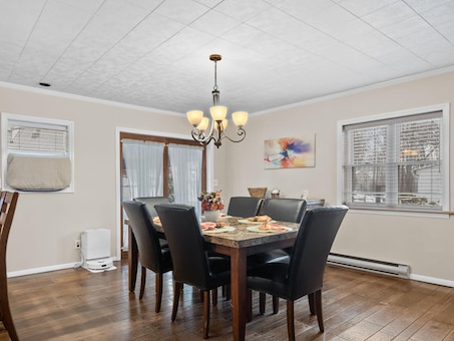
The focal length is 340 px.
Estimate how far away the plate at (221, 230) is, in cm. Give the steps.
Edge pixels: (202, 231), (235, 228)
True size ≈ 25.8 cm
Apparent size = sqrt((235 - 202)^2 + (231 - 228)^2) = 33 px
Distance from the camera = focal length * true size / apparent size = 340 * 25.8 / 33 = 265.8 cm
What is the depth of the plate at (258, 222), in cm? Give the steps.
Edge pixels: (237, 220), (275, 222)
True size ≈ 35.9 cm
Apparent size = sqrt((275 - 237)^2 + (222 - 220)^2) = 38 px
Distance from the camera = focal length * true size / apparent size = 340 * 35.9 / 38 = 321.2 cm
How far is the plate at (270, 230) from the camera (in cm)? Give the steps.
Edge pixels: (246, 229), (291, 230)
True size ≈ 35.1 cm
Apparent size = sqrt((291 - 246)^2 + (230 - 229)^2) = 45 px
Distance from the camera = focal length * true size / apparent size = 340 * 35.1 / 45 = 265.2 cm
